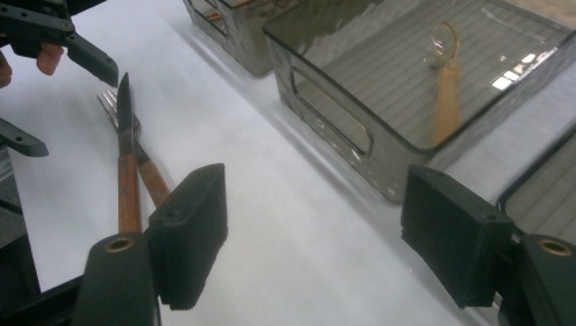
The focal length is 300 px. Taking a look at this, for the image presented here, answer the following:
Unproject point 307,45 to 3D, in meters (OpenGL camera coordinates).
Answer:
(0.018, 0.103, -0.259)

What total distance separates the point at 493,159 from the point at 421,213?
179 millimetres

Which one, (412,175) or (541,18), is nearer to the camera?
(412,175)

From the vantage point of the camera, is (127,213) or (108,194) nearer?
(127,213)

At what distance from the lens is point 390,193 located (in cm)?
20.6

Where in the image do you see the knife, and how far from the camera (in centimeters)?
(124,136), 27.0 centimeters

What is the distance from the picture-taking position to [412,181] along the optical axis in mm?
93

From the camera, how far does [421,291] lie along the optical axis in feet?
0.607

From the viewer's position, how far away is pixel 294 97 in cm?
24.6

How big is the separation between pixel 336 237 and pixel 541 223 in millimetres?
135

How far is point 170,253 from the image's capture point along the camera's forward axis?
0.209ft

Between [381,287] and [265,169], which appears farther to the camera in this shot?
[265,169]

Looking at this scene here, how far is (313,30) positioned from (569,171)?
0.720 feet

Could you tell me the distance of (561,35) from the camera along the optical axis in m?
0.274

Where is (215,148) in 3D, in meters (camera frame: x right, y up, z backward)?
(-0.064, 0.013, -0.263)

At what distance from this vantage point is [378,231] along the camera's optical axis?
207 millimetres

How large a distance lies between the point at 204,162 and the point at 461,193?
21.4 cm

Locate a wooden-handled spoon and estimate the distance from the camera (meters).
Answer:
(446,87), 0.244 meters

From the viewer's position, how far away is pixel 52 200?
0.843ft
